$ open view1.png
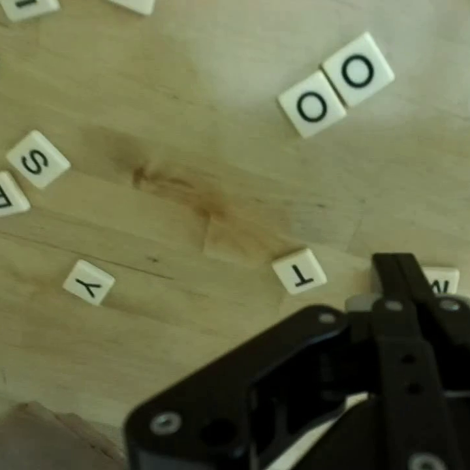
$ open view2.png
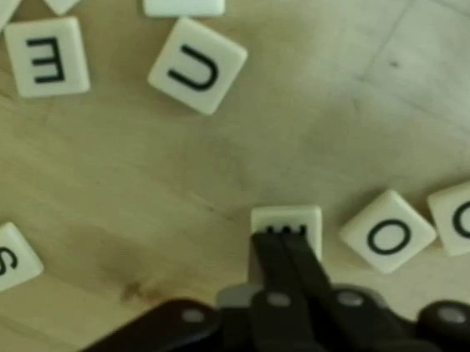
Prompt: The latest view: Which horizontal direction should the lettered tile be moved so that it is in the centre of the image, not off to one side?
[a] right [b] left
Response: b

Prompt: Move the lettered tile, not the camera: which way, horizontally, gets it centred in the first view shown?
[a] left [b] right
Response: a

